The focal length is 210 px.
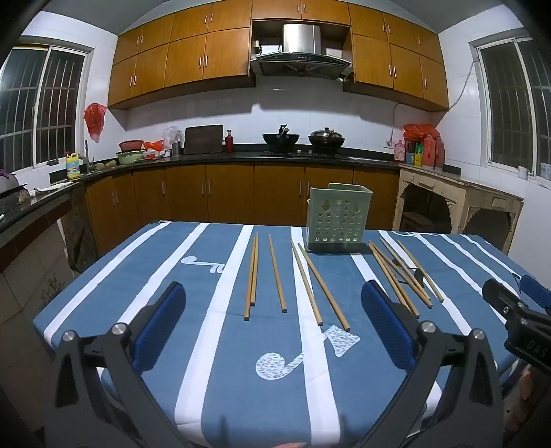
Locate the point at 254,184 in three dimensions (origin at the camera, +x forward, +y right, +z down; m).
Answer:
(1.561, -0.151, -0.298)

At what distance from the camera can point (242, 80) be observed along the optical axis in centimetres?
155.8

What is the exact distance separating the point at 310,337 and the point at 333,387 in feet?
0.253

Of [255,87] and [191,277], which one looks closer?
[191,277]

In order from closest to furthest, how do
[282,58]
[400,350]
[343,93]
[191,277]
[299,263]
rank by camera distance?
[400,350]
[191,277]
[299,263]
[282,58]
[343,93]

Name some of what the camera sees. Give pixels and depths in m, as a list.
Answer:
- pale green perforated utensil holder (339, 218): 0.424 m
- blue striped tablecloth (193, 345): 0.215 m

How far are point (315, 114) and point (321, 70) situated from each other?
469 millimetres

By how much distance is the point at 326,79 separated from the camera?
1.708 m

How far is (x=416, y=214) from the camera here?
1.328m

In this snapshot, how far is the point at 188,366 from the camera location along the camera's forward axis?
0.603ft

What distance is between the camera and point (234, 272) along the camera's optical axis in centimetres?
37.5

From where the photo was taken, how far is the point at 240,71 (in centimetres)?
141.2

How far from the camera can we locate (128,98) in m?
1.479

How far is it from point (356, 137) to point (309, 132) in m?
0.490

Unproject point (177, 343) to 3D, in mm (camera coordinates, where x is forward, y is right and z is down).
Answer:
(213, -121, 147)

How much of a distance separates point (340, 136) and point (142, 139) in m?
2.141

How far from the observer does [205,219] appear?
1677 mm

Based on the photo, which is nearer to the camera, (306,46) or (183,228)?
(183,228)
